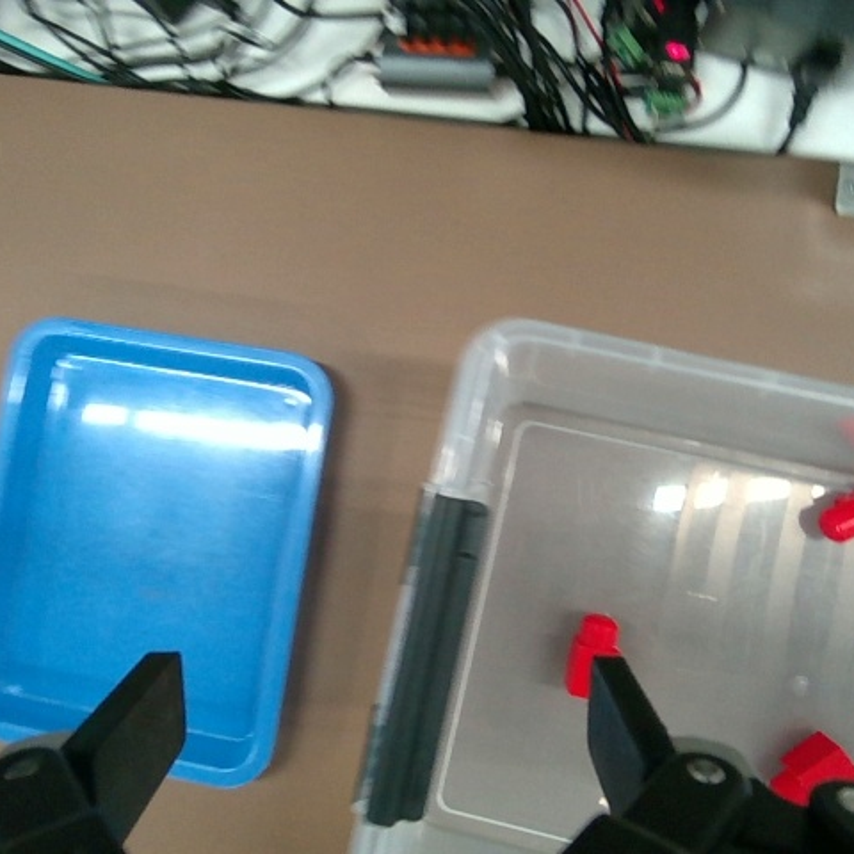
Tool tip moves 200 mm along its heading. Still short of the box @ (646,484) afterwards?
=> yep
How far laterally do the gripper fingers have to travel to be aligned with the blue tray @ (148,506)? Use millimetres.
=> 216 mm left
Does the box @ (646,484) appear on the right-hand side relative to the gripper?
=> yep
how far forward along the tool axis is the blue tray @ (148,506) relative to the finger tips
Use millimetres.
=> 388 mm
